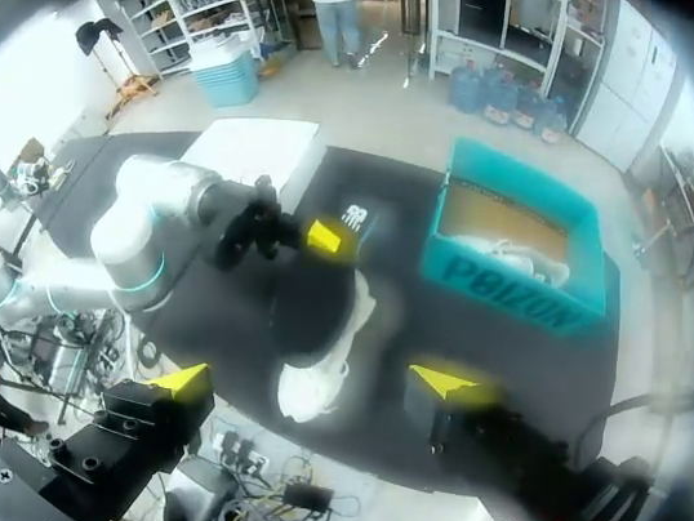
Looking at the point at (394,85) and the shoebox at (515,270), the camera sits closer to the shoebox at (515,270).
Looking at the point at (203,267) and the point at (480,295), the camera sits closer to the point at (480,295).
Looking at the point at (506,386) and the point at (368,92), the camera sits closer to the point at (506,386).
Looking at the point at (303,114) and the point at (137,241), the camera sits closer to the point at (137,241).
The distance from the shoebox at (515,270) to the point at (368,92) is 241.1 centimeters.
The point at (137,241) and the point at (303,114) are 219.9 centimeters apart.
